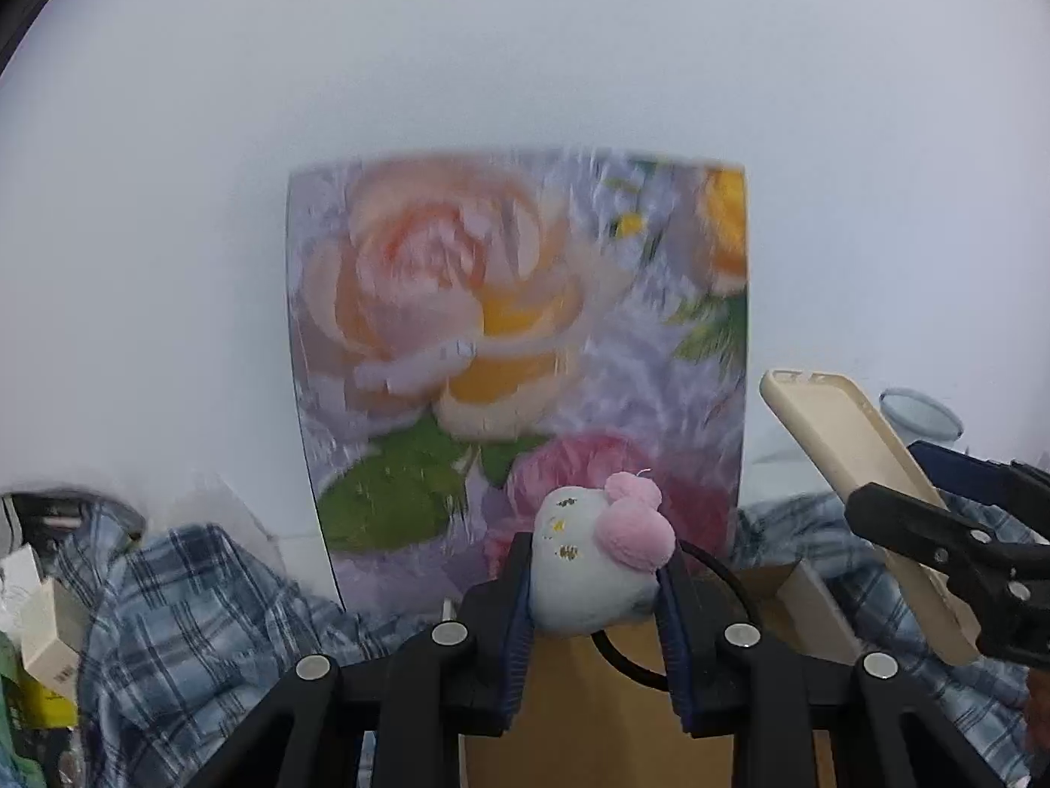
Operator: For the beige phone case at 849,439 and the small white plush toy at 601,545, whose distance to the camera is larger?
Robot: The beige phone case is the farther one.
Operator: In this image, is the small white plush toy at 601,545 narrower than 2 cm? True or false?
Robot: False.
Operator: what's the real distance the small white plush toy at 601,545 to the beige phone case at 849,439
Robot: I get 13.8 cm.
